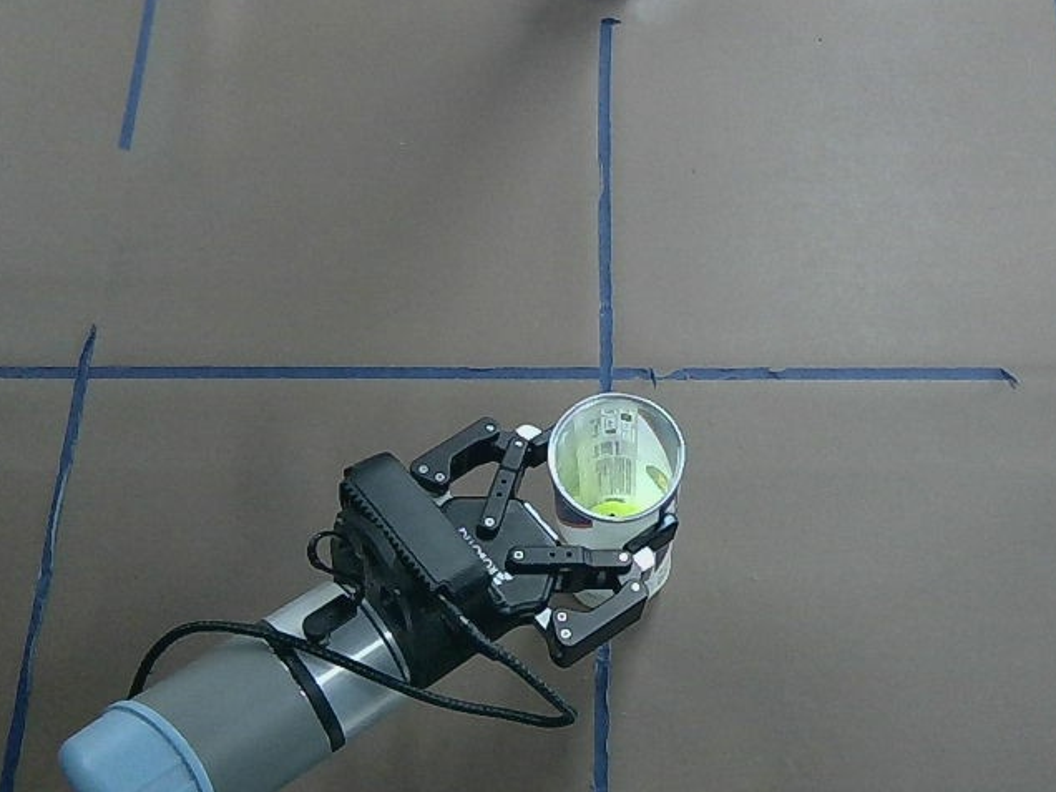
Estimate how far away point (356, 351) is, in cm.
90.0
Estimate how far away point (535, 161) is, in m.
0.97
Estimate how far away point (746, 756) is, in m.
0.80
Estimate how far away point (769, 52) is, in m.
1.01
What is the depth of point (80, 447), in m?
0.87
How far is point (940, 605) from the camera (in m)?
0.83
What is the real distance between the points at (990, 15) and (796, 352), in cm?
38.7
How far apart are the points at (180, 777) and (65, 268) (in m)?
0.57
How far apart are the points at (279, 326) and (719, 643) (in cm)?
42.2
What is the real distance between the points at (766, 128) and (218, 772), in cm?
70.3
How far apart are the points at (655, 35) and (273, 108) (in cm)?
33.5
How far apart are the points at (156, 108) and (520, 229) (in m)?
0.33
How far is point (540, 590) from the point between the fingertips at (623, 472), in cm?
9.8
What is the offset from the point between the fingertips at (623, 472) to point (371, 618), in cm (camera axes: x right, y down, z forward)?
-12.4, 7.6, -10.4
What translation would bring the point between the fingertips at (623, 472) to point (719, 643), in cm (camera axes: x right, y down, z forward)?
6.7, 11.6, 14.3
